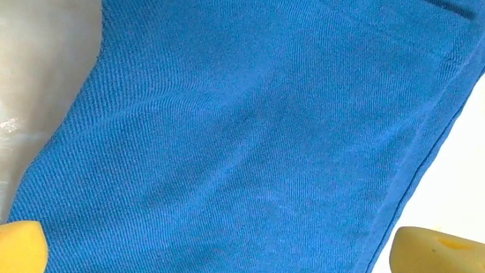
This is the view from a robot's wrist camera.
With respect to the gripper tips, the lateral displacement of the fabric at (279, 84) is 33 mm to the right.
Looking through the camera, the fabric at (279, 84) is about 190 mm away.
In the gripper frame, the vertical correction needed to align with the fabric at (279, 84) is 3 mm up.
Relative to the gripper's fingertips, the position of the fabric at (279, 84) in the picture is higher.
